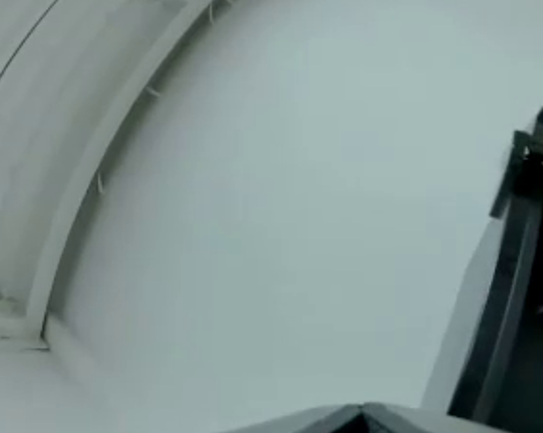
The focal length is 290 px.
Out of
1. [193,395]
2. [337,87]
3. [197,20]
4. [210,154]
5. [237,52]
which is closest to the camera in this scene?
[193,395]

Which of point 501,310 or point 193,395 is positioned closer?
point 501,310

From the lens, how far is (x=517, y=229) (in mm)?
195

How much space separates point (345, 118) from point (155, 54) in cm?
116.8

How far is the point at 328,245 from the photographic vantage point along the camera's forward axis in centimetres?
83.6

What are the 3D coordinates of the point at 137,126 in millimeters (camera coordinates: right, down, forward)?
(-725, -482, 1589)

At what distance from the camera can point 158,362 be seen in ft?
3.26

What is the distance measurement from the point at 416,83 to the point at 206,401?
4.194 feet

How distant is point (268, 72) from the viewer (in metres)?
1.25

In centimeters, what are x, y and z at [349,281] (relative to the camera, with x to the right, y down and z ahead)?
(20.9, 18.0, 76.8)

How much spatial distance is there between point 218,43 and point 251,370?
158.5 cm

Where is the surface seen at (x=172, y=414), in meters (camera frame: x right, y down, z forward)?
(-0.382, 0.656, 0.898)

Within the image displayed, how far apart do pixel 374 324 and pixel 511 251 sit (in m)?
0.57

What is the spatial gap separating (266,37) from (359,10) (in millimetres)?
453

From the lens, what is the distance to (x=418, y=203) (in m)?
0.75

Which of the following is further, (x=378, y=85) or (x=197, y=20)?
(x=197, y=20)

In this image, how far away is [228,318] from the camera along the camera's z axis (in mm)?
914

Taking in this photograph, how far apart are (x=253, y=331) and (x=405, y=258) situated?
19.73 inches

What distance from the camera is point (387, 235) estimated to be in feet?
2.50

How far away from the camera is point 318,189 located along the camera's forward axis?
0.92 meters

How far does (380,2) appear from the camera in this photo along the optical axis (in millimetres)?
1155

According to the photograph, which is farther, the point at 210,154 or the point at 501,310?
the point at 210,154

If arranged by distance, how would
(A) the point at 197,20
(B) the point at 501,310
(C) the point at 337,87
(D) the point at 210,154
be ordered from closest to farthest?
(B) the point at 501,310, (C) the point at 337,87, (D) the point at 210,154, (A) the point at 197,20
